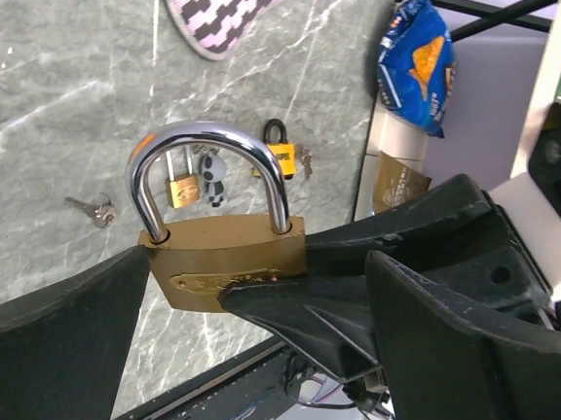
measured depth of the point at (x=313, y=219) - 21.8 in
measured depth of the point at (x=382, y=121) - 23.5 in
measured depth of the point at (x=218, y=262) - 5.9 in
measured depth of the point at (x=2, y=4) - 8.8 in
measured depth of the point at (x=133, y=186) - 5.0 in
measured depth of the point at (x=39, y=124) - 10.0 in
